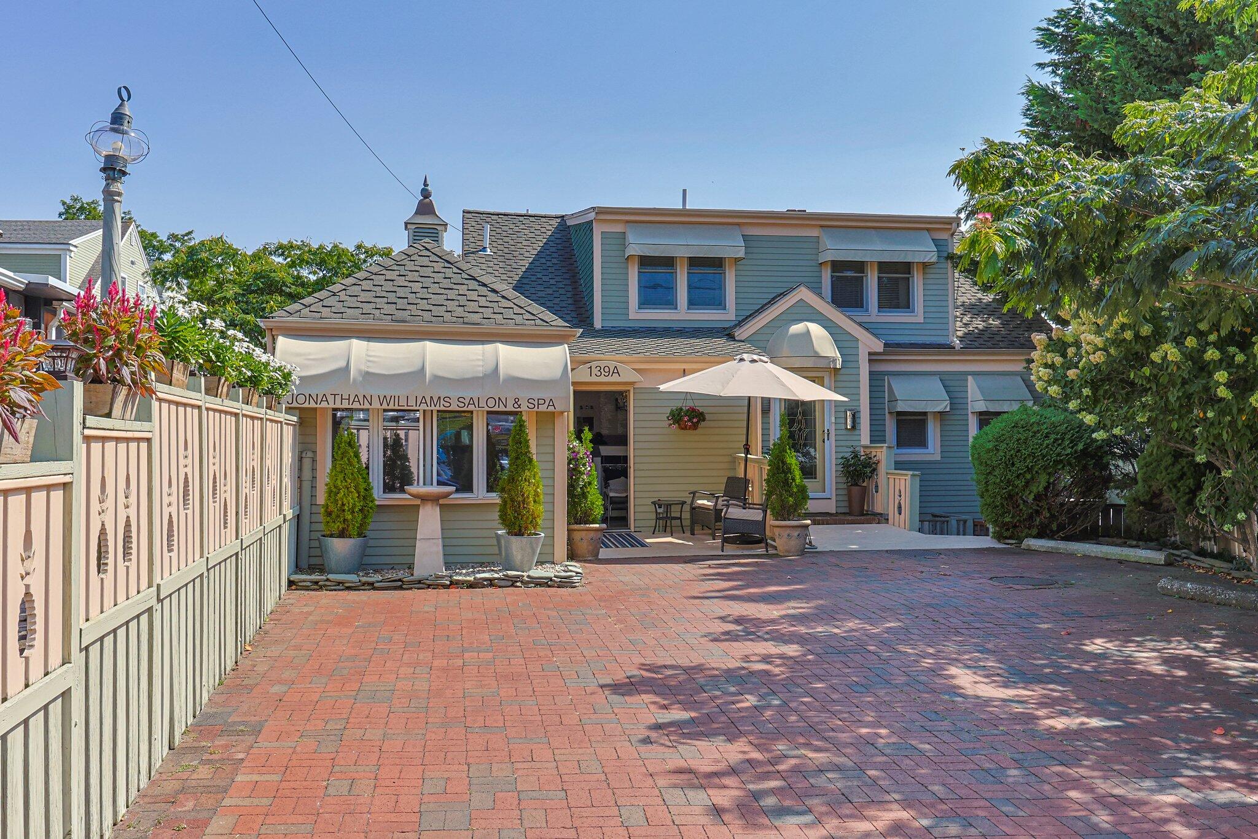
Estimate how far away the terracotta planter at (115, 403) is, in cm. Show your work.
Edge pixels: (83, 396), (138, 403)
Actual size ≈ 24.4 cm
Size in pixels = √((138 - 83)² + (403 - 396)²) = 55 px
Focal length ≈ 950 px
Depth = focal length · actual size / size in pixels = 950 · 24.4 / 55 = 421.5 cm
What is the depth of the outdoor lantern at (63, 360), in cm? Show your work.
Edge pixels: (42, 359), (77, 359)
Actual size ≈ 14.9 cm
Size in pixels = 77 - 42 = 35 px
Depth = focal length · actual size / size in pixels = 950 · 14.9 / 35 = 404.4 cm
